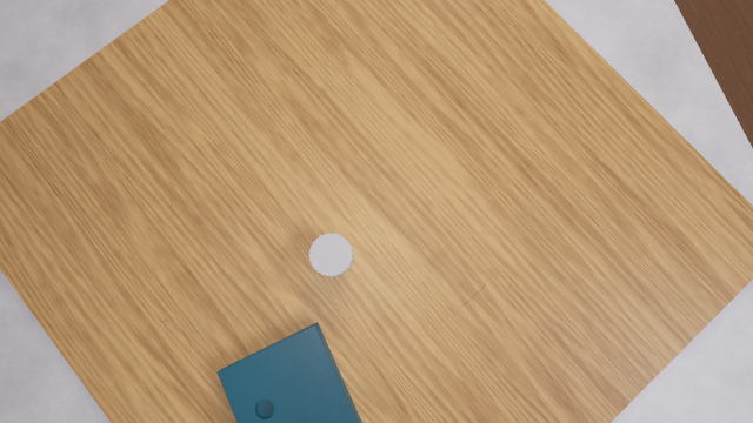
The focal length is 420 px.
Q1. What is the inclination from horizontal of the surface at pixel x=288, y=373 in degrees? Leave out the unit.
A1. 0

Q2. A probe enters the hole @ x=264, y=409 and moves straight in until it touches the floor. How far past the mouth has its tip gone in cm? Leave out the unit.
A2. 0.5

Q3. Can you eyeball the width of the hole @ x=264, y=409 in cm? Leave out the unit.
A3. 1.2

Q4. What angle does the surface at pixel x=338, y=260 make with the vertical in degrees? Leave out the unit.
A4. 90

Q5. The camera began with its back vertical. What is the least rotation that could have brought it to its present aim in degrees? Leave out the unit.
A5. 81

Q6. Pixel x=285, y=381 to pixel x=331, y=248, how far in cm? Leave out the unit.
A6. 8.7

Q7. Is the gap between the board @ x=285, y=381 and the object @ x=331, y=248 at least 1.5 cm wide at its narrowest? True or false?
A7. True

